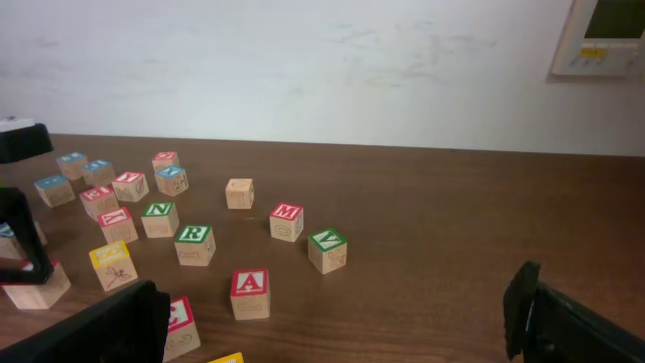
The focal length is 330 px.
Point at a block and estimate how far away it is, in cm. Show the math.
Position in the image: (249, 287)
Edge pixels: (248, 270), (252, 318)
Size in pixels = sqrt((252 - 248)^2 + (318 - 270)^2) = 48 px
Actual size: about 4.1 cm
Distance = focal length * actual size / size in pixels = 330 * 4.1 / 48 = 28.2 cm
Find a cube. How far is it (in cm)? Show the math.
Position in the image: (287, 216)
Edge pixels: (286, 204), (286, 240)
Size in pixels = 240 - 204 = 36 px
Actual size: about 4.2 cm
Distance = focal length * actual size / size in pixels = 330 * 4.2 / 36 = 38.5 cm
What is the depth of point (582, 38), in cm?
49.3
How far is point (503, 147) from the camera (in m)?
0.60
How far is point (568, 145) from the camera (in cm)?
58.7
